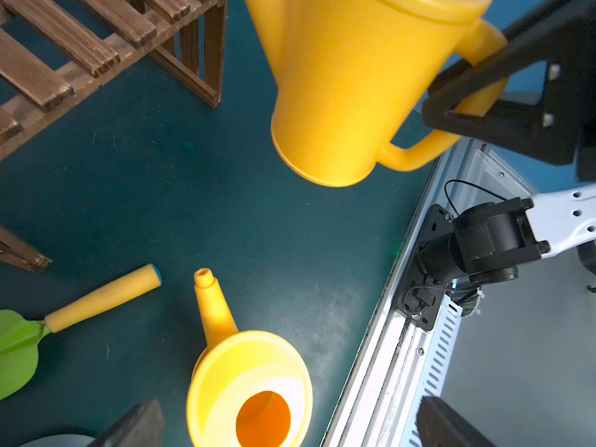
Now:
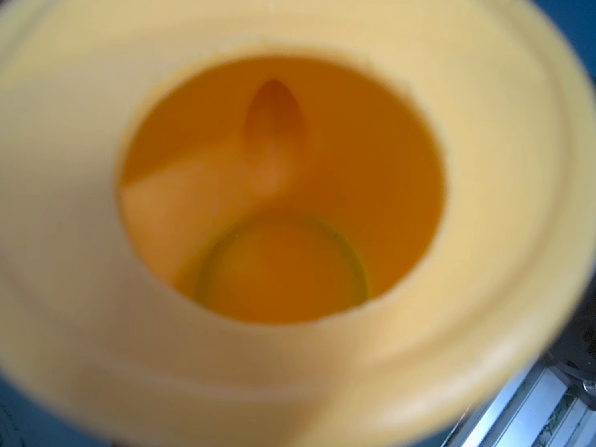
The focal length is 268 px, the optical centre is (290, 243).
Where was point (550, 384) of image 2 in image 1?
[397, 320]
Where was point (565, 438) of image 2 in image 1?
[407, 346]
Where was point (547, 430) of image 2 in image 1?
[398, 346]
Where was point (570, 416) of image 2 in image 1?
[408, 333]
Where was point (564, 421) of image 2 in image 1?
[406, 337]
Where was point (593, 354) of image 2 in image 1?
[415, 296]
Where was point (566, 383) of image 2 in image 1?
[404, 317]
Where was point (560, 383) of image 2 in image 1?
[402, 317]
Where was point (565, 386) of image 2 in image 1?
[404, 318]
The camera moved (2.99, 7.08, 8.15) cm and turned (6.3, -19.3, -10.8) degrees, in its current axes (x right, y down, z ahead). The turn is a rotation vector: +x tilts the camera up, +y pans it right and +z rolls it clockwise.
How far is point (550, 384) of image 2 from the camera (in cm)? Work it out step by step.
In image 1: (397, 320)
Lens distortion: small, but non-square pixels can throw off triangulation
Depth by eye ~ 22.0 cm
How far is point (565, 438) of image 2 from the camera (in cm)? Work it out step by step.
In image 1: (407, 346)
Lens distortion: small, but non-square pixels can throw off triangulation
Depth by eye ~ 20.9 cm
